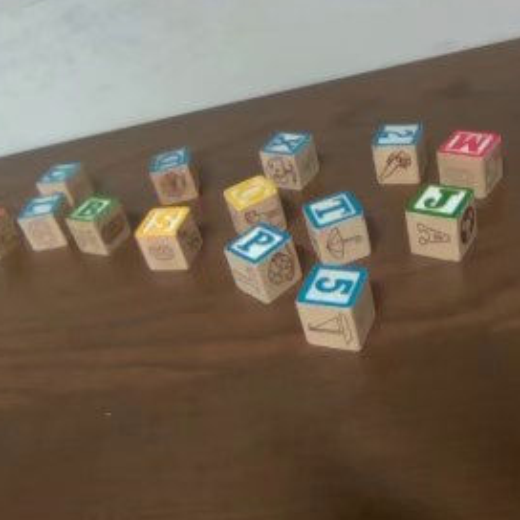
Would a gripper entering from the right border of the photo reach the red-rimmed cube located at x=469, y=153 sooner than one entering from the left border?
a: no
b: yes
b
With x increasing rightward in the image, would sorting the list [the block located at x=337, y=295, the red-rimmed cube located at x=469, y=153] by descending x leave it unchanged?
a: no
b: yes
a
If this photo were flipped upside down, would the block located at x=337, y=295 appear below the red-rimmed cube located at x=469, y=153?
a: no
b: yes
a
